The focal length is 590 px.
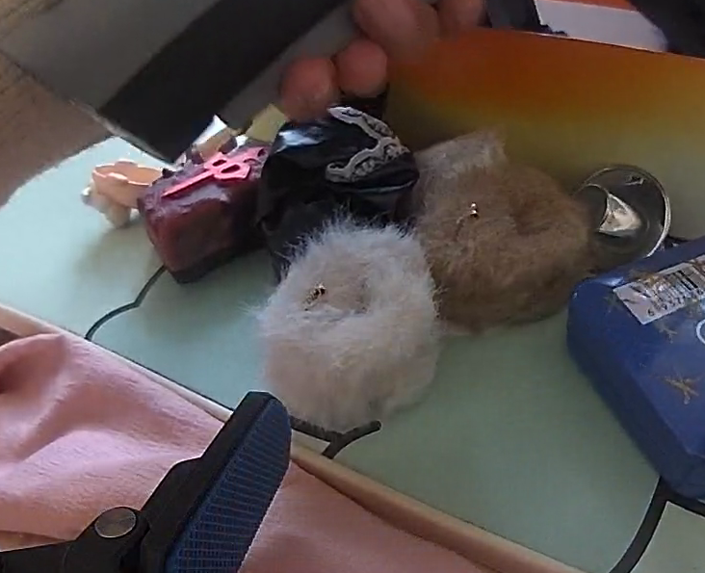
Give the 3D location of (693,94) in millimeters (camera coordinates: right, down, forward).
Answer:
(98, -56, 147)

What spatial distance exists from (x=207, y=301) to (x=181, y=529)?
13.1 cm

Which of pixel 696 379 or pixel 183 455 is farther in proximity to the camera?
pixel 183 455

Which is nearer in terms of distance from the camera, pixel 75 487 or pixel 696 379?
pixel 696 379

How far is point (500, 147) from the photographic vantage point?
194 millimetres

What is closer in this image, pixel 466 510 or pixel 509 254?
pixel 466 510

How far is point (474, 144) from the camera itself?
0.19 m

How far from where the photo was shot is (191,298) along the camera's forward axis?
0.691 ft

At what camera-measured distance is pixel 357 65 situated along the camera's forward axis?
0.12 metres

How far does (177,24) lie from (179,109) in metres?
0.01

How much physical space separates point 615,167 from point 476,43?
62 millimetres

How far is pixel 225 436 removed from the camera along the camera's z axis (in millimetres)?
104

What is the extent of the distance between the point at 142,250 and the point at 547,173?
0.537 ft

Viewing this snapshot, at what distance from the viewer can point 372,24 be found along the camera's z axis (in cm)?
11.5

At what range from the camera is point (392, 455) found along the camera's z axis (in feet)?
0.49

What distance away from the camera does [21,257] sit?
25.6cm

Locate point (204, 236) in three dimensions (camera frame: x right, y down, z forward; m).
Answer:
(-0.054, -0.017, 0.210)
